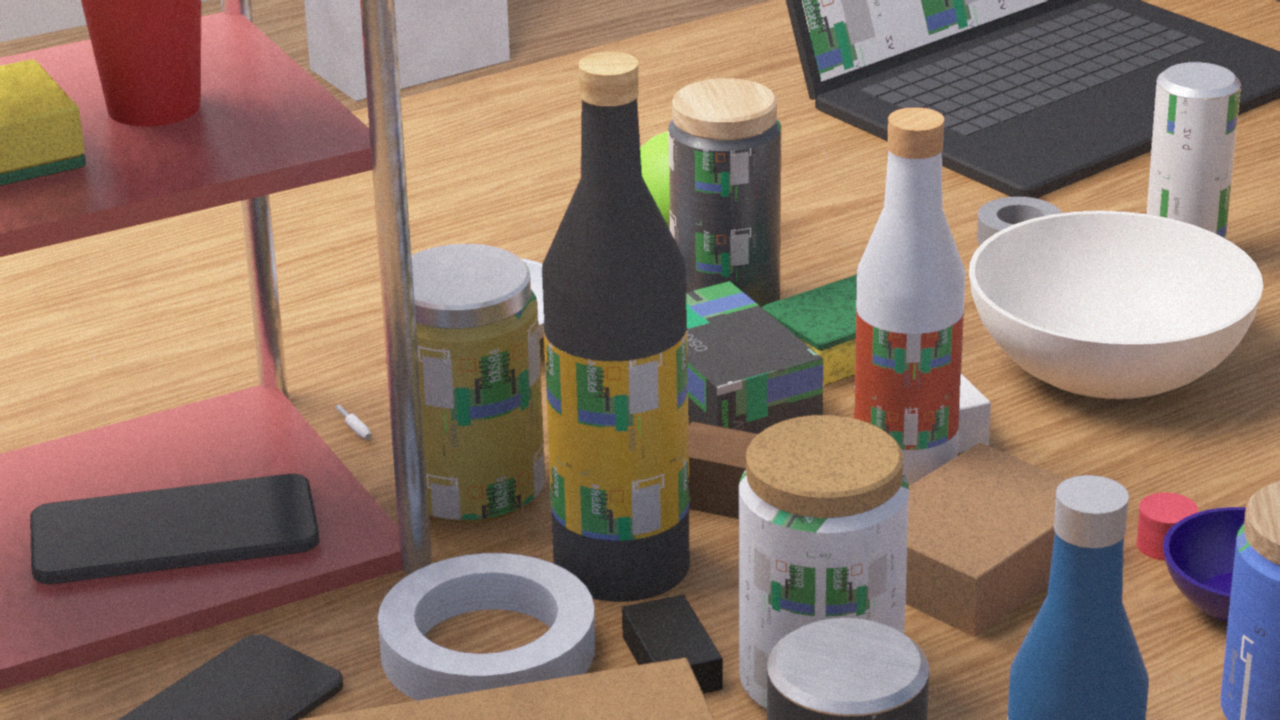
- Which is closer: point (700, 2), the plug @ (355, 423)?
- The closer one is the plug @ (355, 423).
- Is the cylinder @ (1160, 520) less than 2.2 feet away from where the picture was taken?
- no
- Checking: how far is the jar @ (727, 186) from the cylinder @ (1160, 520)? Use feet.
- About 1.2 feet apart.
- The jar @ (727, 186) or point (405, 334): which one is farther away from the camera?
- The jar @ (727, 186) is farther.
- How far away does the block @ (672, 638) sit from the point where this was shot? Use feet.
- Roughly 4.7 feet from the viewpoint.
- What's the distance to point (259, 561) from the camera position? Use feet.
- The depth is 5.0 feet.
